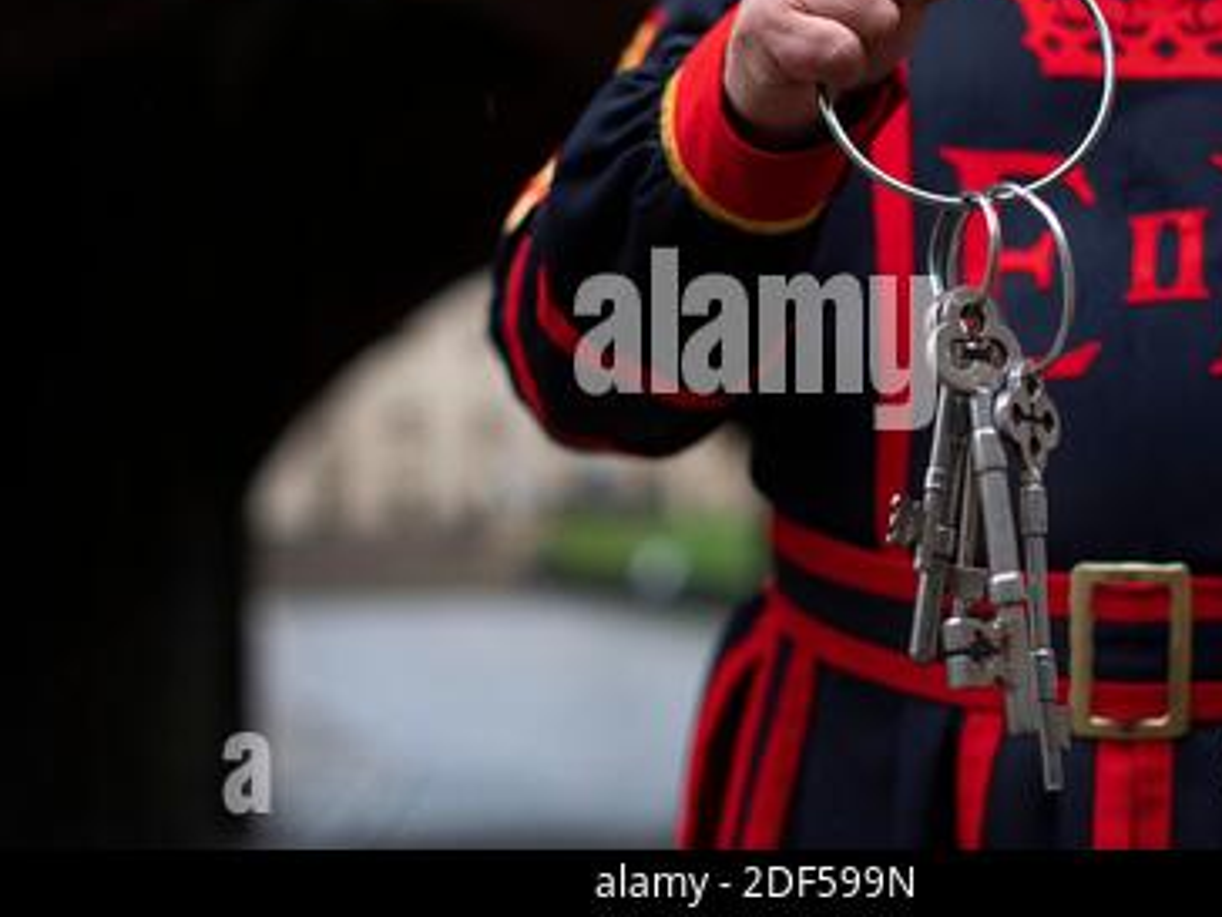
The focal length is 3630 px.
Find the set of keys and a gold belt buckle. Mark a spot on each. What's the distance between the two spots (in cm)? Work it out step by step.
Set of keys: pixel (988, 438), depth ≈ 148.6 cm
Gold belt buckle: pixel (1089, 649), depth ≈ 173.8 cm
Offset across the image ≈ 12.3 cm
Depth offset = 173.8 − 148.6 = 25.2 cm
Distance = √(offset across the image² + depth offset²) = √(12.3² + 25.2²) = 28.0 cm
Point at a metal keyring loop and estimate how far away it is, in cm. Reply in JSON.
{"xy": [1059, 169], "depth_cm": 149.4}
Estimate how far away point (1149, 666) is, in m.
1.744
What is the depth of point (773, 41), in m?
1.559
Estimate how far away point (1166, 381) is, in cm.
173.4
